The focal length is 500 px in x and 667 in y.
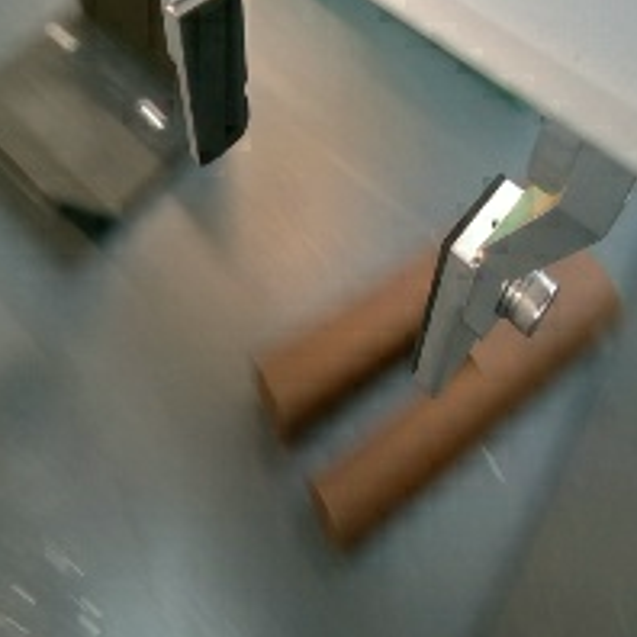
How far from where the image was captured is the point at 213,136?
16.7cm

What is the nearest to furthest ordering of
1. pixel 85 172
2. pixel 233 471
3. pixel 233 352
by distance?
pixel 233 471 < pixel 233 352 < pixel 85 172

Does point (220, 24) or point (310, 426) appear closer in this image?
point (220, 24)

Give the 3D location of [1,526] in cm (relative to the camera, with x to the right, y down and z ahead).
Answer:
(-11.9, 5.8, 18.0)

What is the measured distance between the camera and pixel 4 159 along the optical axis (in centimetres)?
20.7

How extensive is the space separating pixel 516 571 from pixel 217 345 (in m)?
0.136

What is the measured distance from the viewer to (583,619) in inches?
6.22

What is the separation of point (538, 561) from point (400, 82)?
0.712ft

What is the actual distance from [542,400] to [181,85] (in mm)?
176

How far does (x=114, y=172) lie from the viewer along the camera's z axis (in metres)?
0.249

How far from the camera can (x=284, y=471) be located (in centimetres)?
19.9

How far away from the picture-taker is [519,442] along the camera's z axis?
214 millimetres

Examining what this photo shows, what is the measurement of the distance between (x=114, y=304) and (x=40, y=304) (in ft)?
0.109

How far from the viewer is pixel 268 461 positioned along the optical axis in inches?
7.89

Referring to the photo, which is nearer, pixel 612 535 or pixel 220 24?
pixel 220 24

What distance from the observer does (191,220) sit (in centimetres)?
24.9

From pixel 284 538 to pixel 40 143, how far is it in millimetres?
194

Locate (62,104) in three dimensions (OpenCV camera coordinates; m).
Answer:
(-0.139, -0.087, 0.266)

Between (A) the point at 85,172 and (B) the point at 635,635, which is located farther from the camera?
(A) the point at 85,172

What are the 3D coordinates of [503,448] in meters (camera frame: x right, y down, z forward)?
(0.077, 0.041, 0.212)

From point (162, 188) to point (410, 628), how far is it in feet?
0.629

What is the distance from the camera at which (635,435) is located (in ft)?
0.627

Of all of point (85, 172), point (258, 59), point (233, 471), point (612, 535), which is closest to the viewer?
point (612, 535)
